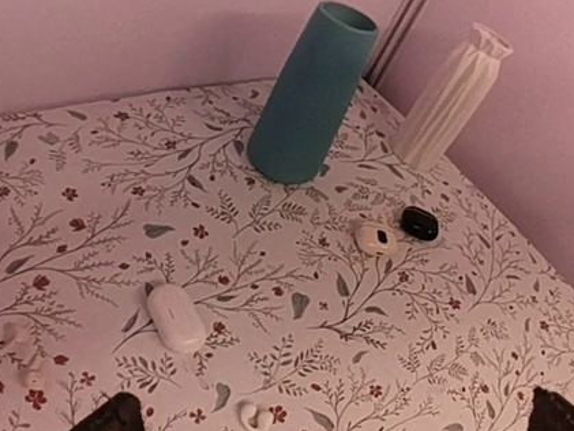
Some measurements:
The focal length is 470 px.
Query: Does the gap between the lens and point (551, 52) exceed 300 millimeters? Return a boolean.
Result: true
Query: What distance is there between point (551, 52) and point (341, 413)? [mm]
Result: 629
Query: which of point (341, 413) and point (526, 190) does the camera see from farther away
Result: point (526, 190)
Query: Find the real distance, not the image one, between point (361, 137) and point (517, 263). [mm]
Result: 314
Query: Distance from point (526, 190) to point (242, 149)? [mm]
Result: 496
